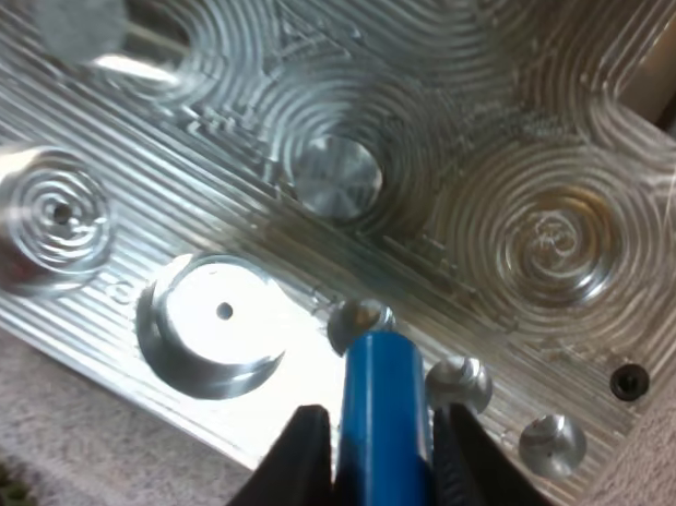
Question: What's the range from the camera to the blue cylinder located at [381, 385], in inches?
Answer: Approximately 4.5 inches

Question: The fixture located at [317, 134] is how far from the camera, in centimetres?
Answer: Approximately 16.3 centimetres

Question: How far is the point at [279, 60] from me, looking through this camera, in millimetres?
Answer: Approximately 159 millimetres

